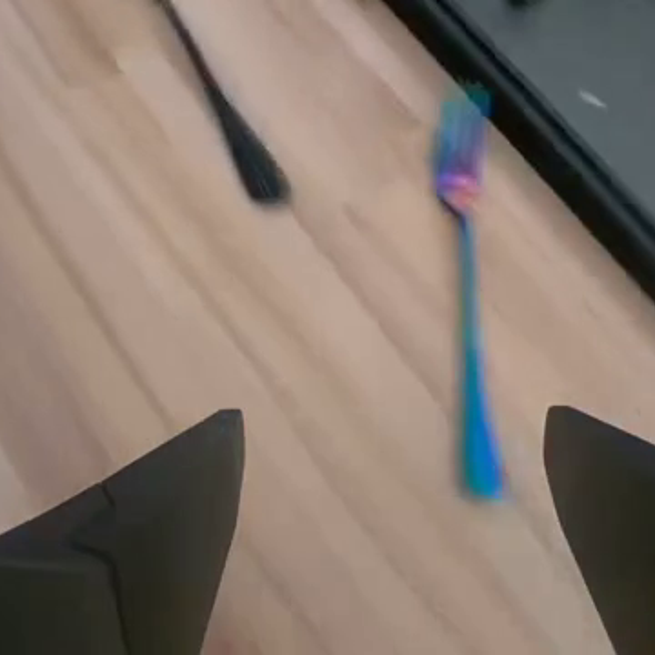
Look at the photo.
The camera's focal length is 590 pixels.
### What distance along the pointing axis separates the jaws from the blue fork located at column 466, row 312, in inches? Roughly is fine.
6 inches

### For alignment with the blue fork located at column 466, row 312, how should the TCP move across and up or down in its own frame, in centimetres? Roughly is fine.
5 centimetres to the right / 3 centimetres down

